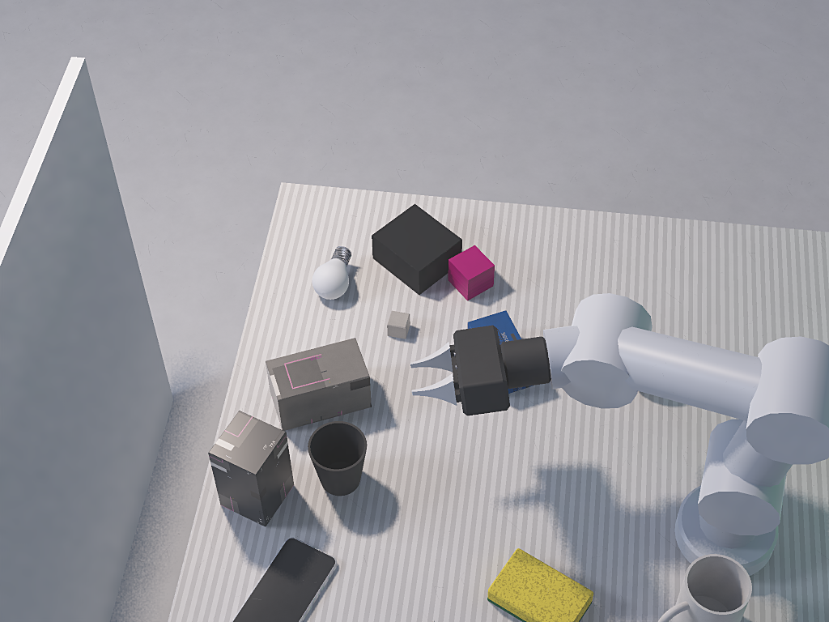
- Could you estimate how far the cup at (x=338, y=454) is from the camera (cm)?
- Approx. 180cm.
- What is the depth value of the box at (x=252, y=468) (cm)?
- Approx. 166cm.
- At what distance from the camera does the block at (x=398, y=325) appear (cm)?
- Approx. 192cm.
